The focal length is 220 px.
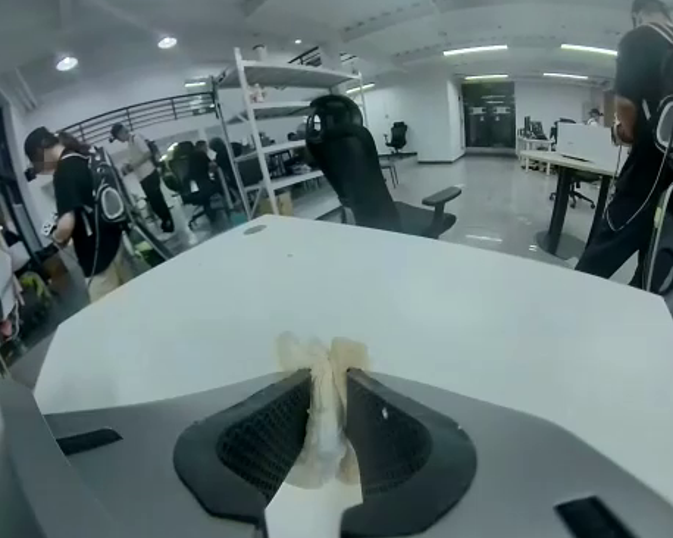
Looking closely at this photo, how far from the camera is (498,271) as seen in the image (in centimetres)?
22.9

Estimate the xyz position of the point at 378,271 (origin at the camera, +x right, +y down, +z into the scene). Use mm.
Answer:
(52, 3, 272)

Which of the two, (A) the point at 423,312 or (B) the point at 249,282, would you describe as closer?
(A) the point at 423,312

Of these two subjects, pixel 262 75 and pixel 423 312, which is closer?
pixel 423 312

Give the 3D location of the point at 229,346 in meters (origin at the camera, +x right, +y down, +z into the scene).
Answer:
(-0.105, 0.077, 0.200)

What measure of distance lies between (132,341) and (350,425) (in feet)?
0.976

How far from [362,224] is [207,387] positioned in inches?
37.51

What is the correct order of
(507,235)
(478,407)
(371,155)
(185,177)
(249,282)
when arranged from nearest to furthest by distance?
(478,407) → (249,282) → (371,155) → (507,235) → (185,177)

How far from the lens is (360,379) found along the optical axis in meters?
0.099

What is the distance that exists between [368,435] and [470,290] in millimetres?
186

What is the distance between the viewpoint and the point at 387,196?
86.7cm

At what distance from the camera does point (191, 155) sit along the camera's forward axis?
2627mm

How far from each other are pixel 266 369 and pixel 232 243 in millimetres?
361

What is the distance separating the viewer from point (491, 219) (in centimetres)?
212.7

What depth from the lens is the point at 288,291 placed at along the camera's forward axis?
267mm

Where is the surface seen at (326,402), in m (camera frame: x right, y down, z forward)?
(-0.004, 0.068, 0.104)

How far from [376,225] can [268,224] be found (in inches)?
22.80

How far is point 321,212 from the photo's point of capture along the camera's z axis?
267.8cm

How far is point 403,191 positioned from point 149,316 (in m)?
3.796

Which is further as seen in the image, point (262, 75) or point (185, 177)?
point (185, 177)

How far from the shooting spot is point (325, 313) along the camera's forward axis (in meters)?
0.222

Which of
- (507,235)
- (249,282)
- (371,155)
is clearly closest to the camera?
(249,282)

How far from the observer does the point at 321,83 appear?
261.2 cm
